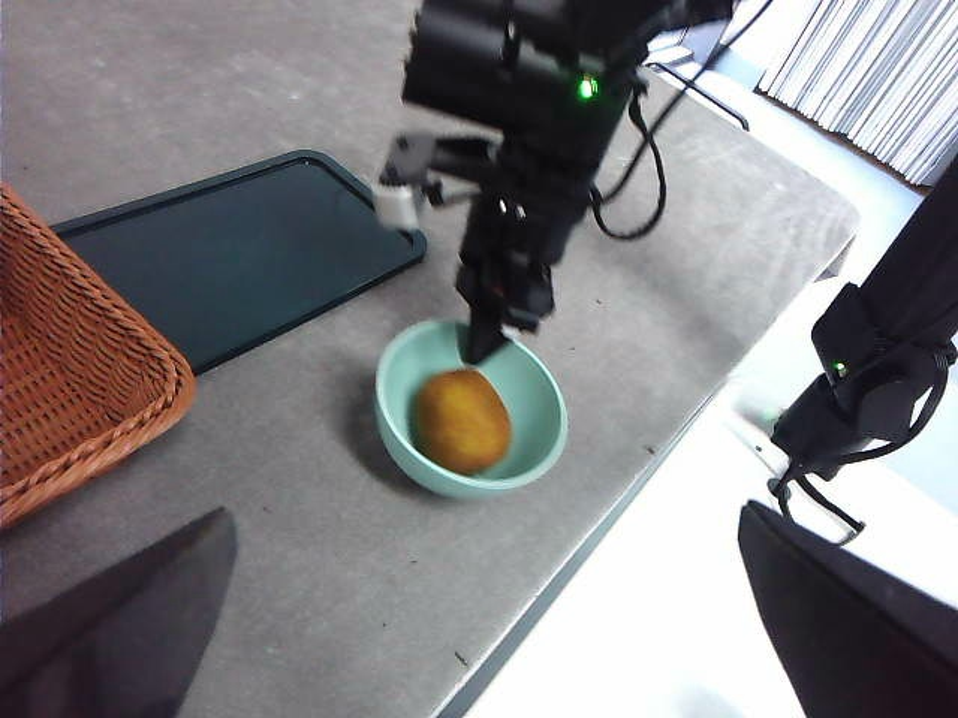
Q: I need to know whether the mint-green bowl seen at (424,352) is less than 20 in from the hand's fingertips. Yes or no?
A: Yes.
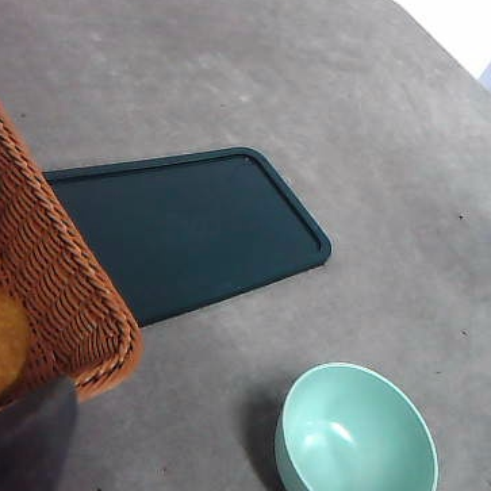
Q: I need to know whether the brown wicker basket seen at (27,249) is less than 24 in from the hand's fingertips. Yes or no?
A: Yes.
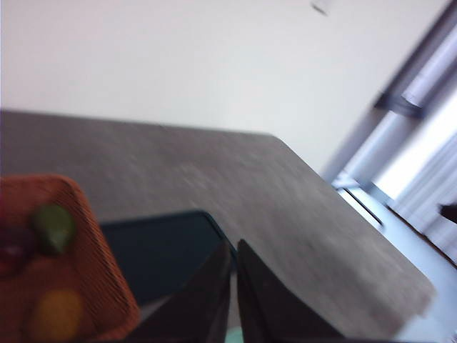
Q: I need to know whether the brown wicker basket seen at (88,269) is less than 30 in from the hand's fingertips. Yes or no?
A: Yes.
